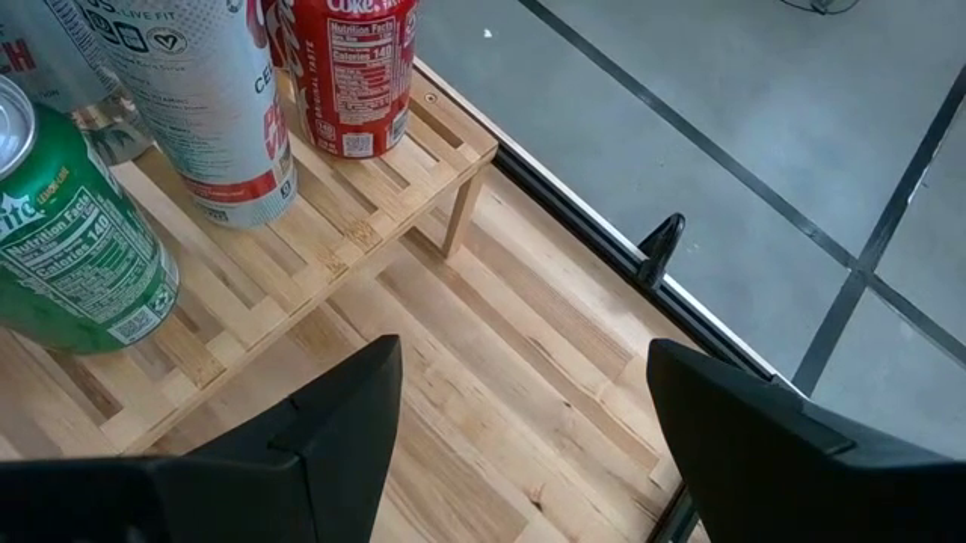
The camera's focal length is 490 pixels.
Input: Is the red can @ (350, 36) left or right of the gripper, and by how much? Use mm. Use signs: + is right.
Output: -74
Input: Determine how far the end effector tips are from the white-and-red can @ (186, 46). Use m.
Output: 0.159
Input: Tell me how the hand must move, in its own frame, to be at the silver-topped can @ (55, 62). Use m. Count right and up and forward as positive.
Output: -0.198, 0.067, 0.129
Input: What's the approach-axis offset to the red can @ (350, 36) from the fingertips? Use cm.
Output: 14.5
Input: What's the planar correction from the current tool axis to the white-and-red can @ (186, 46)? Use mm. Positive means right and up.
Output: -115, 70
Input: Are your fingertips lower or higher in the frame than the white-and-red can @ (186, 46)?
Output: lower
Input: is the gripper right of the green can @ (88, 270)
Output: yes
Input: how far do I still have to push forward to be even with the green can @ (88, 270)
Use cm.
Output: 7.2
